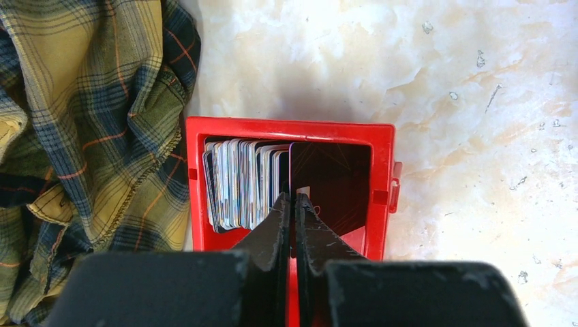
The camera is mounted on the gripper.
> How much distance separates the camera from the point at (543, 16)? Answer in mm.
About 166 mm.
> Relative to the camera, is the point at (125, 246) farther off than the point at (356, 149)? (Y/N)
Y.
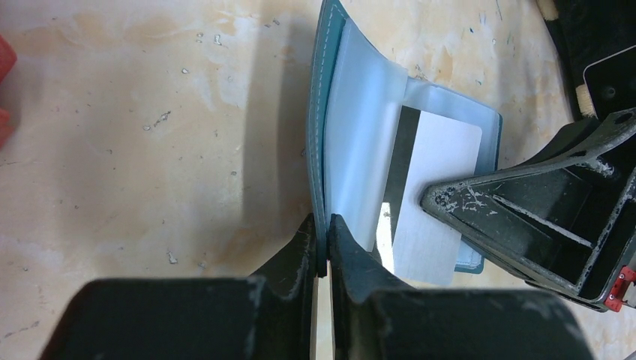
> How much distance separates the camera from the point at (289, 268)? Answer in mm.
About 84 mm.
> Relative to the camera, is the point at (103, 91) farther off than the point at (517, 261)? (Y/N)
N.
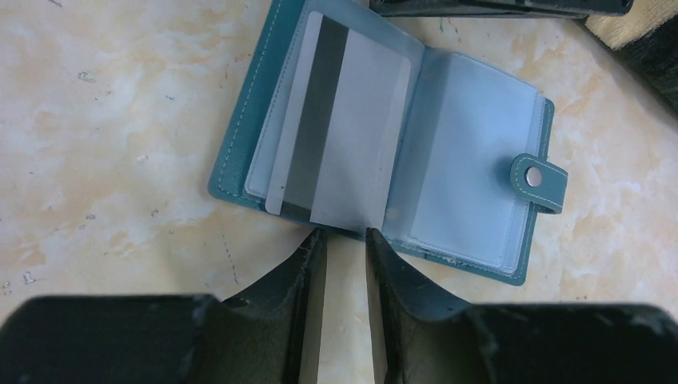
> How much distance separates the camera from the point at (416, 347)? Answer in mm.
About 62 mm.
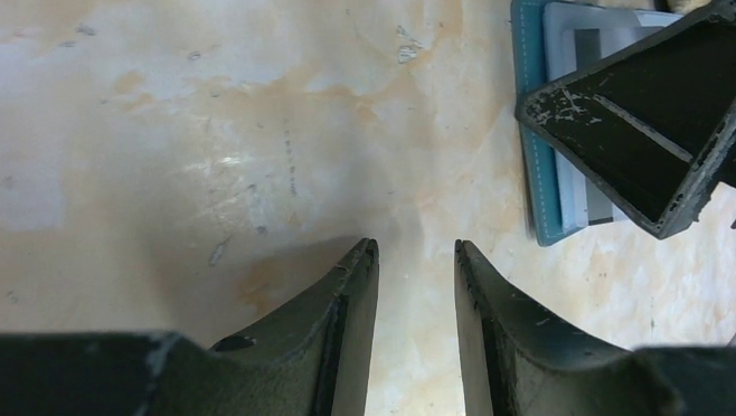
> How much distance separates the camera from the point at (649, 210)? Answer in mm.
About 138 mm.
